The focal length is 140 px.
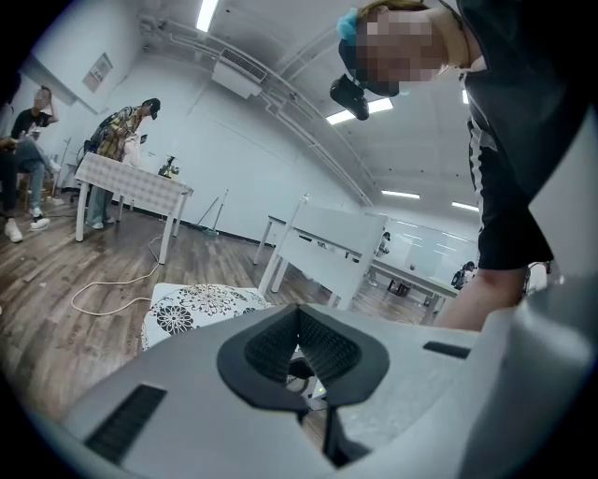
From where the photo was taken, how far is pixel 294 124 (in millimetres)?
2530

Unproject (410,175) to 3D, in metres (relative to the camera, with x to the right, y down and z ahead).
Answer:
(3.714, -2.186, 3.798)

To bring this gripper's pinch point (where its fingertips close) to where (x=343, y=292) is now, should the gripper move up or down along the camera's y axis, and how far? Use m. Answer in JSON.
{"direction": "down", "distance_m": 0.091}

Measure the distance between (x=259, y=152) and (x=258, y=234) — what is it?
202.4 centimetres

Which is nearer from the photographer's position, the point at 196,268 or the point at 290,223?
the point at 290,223

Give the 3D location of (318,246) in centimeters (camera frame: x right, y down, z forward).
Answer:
(5.3, 2.4, 45.7)

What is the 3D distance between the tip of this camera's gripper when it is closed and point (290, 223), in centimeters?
48.6

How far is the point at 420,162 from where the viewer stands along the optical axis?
314.4cm

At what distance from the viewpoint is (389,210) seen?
204.94 inches

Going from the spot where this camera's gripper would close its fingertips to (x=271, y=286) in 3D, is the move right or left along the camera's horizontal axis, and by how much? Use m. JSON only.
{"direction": "left", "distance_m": 0.382}

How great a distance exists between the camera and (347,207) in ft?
17.692

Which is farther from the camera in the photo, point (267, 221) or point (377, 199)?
point (377, 199)

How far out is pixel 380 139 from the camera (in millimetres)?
3109

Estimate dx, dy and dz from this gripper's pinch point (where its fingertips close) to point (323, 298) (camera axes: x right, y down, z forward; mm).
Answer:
(292, 775, 1711)

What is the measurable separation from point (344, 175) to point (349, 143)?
106.4 cm

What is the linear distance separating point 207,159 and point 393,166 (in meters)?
5.453

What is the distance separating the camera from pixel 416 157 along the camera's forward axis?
306.1cm

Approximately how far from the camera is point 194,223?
2.538 meters

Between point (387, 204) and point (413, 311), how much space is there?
4277 mm

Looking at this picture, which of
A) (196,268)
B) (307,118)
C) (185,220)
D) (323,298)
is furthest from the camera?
(307,118)

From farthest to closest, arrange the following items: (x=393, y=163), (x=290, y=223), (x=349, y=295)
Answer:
1. (x=393, y=163)
2. (x=290, y=223)
3. (x=349, y=295)

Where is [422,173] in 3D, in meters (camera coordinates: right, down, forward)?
(4.013, -2.187, 3.502)

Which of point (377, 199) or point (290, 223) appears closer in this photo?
point (290, 223)

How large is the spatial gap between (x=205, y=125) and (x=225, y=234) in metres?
2.395

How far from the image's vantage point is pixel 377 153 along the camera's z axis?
3746mm

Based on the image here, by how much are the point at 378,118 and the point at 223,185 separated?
3.935 metres

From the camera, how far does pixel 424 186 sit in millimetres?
3969
